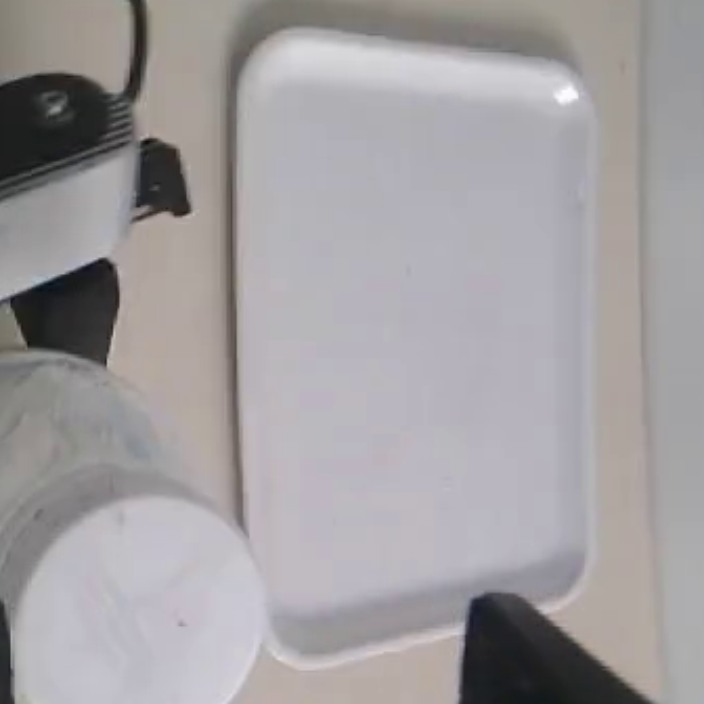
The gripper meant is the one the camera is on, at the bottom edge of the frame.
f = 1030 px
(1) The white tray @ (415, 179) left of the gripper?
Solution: No.
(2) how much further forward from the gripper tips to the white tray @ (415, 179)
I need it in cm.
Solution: Estimated 35.6 centimetres.
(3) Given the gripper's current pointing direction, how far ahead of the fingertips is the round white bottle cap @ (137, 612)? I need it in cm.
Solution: Approx. 2.9 centimetres.
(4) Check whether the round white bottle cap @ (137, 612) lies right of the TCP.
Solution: No.
